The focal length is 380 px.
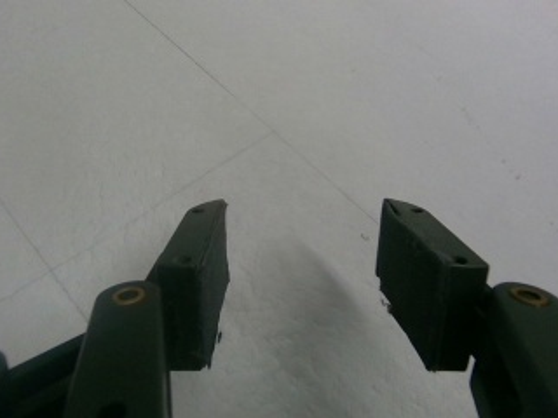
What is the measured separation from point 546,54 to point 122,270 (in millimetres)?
262

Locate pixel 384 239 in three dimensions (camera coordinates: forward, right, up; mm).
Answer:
(95, 26, -8)

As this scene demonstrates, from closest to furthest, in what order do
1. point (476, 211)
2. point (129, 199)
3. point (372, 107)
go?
point (129, 199)
point (476, 211)
point (372, 107)

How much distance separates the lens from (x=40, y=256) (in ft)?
0.362

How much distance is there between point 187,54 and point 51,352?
0.468 ft

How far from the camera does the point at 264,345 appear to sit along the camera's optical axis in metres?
0.110

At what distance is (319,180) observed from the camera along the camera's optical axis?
0.478 feet

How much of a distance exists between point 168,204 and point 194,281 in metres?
0.065

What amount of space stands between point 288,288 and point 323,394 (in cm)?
3.2

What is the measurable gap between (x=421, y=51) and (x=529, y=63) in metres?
0.069

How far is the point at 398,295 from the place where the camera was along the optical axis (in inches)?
3.47

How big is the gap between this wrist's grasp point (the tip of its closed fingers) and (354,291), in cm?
3.0

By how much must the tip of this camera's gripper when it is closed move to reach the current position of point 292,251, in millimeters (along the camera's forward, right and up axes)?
(15, -2, -8)

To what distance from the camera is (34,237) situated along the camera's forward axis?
0.113m

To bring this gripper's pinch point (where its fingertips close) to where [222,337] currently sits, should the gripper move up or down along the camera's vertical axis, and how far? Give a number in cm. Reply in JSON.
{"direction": "down", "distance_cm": 3.1}

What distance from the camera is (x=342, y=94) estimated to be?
0.570 ft

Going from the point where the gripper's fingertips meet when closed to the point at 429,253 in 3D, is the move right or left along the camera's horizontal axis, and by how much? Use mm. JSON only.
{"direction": "right", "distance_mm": 23}

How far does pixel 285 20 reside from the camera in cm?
19.6

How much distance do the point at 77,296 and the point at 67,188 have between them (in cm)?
3.8

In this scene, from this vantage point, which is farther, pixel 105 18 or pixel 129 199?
pixel 105 18

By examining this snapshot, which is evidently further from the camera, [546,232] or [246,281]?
[546,232]

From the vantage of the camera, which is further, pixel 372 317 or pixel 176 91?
pixel 176 91

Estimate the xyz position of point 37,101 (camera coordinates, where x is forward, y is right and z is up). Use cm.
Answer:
(13.9, -9.0, 4.0)

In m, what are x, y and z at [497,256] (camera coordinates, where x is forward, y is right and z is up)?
(0.143, 0.082, -0.018)

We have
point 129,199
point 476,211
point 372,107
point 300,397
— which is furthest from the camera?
point 372,107

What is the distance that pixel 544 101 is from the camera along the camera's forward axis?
20.3 centimetres

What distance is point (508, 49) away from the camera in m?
0.224
